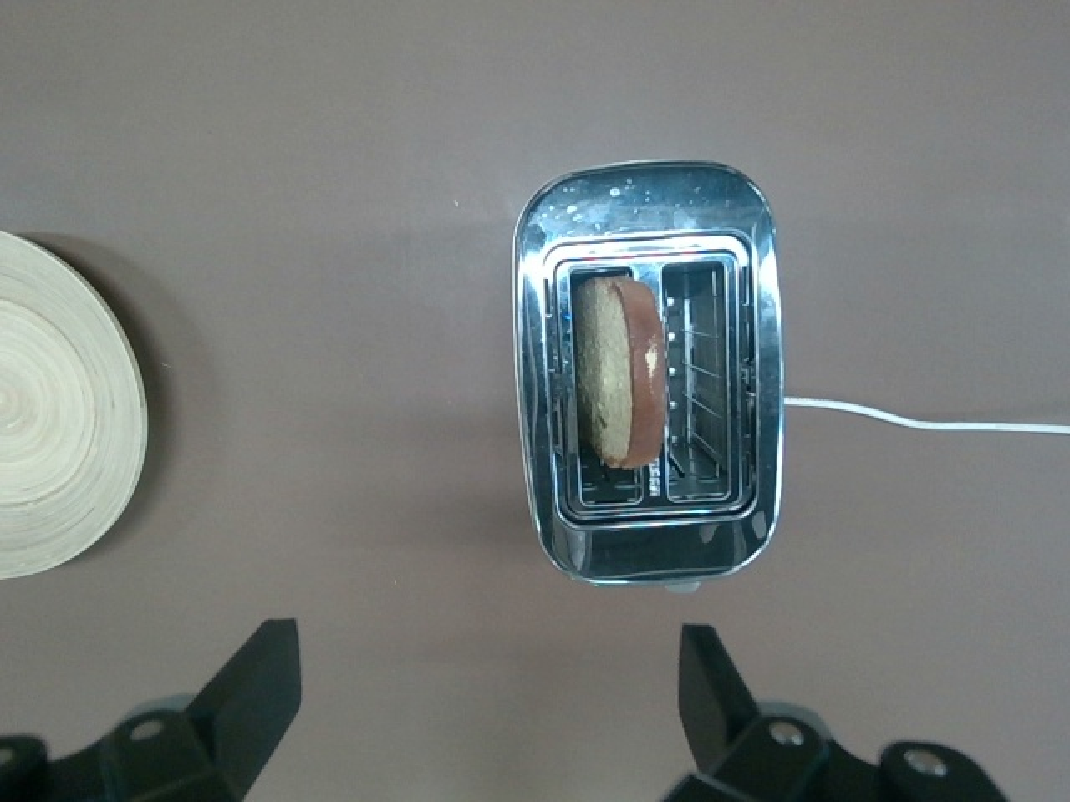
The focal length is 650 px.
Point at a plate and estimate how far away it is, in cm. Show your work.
Location: (72, 391)
Edges: (74, 271), (74, 555)
Apparent size = 555 - 271 = 284 px
True size: about 24.7 cm
Distance from the camera = focal length * true size / apparent size = 650 * 24.7 / 284 = 56.5 cm
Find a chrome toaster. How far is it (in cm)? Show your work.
Location: (681, 226)
Edges: (643, 162), (654, 583)
Apparent size = sqrt((654 - 643)^2 + (583 - 162)^2) = 421 px
True size: about 24.7 cm
Distance from the camera = focal length * true size / apparent size = 650 * 24.7 / 421 = 38.1 cm
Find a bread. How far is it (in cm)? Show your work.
Location: (614, 309)
Edges: (616, 278), (626, 467)
Apparent size = sqrt((626 - 616)^2 + (467 - 278)^2) = 189 px
True size: about 10.0 cm
Distance from the camera = focal length * true size / apparent size = 650 * 10.0 / 189 = 34.4 cm
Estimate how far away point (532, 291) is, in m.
0.370
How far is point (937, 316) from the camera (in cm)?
54.5
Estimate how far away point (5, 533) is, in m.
0.571
